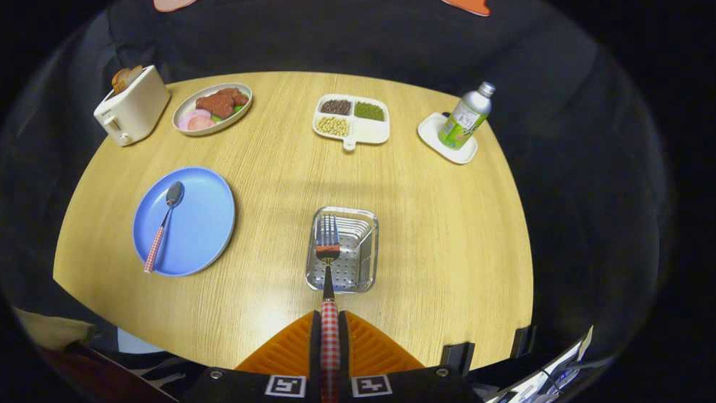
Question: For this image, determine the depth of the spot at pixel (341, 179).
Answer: 39.4cm

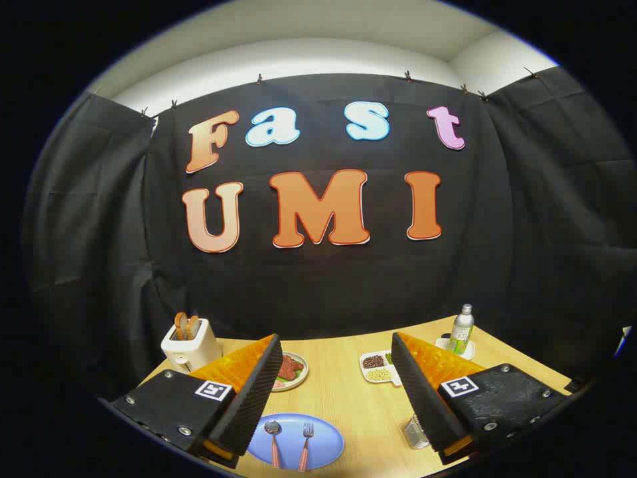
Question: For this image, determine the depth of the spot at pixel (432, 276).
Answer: 78.4cm

